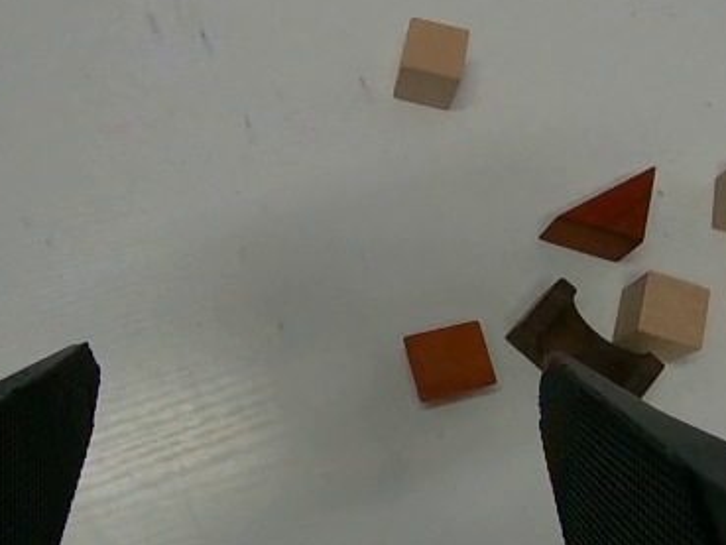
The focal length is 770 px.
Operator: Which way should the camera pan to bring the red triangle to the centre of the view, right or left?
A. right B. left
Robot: A.
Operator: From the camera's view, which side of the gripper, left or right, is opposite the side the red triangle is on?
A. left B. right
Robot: A.
